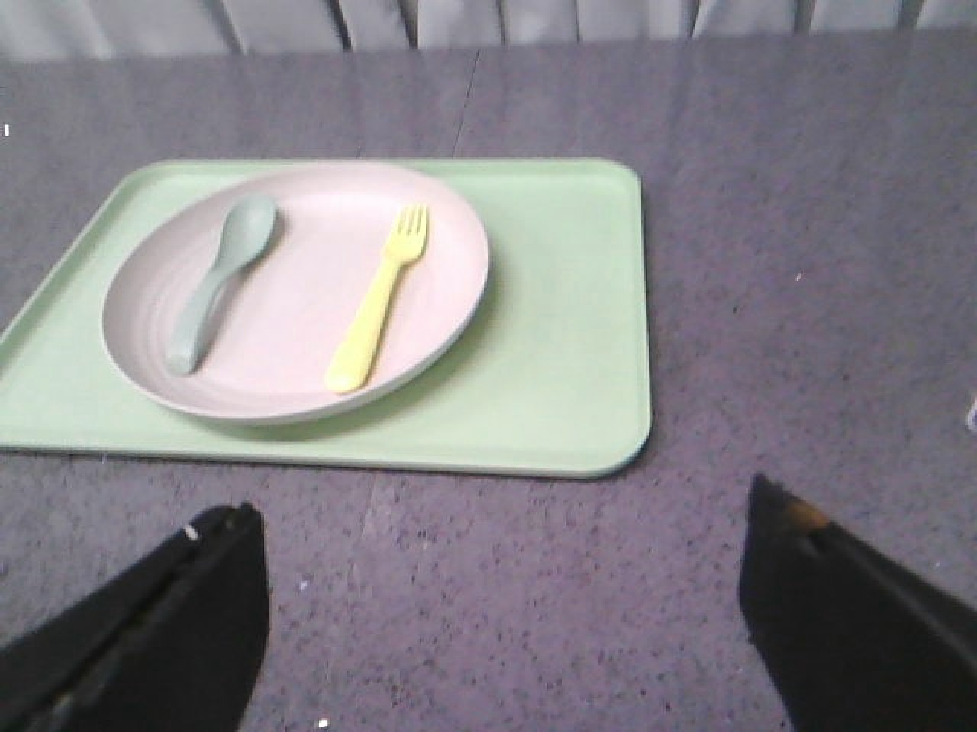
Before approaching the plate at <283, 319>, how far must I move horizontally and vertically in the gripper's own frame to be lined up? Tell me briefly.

Shift 12.6 cm left and 7.1 cm down.

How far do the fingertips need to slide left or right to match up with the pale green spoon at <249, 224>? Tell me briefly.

Roughly 16.0 cm left for the pale green spoon at <249, 224>.

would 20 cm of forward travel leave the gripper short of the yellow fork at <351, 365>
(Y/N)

Y

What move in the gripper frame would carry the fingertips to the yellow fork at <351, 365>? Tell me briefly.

Move 7.8 cm left, 8.3 cm down and 28.7 cm forward.

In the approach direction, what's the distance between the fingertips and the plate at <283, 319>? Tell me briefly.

Around 33.0 cm forward.

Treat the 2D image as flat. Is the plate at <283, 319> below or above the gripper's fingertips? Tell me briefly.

In the 2D image, the plate at <283, 319> is above the gripper's fingertips.

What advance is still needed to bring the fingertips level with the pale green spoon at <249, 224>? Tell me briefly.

About 39.3 cm, forward only.

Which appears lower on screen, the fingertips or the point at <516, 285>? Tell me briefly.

In the photo, the fingertips appear lower than the point at <516, 285>.

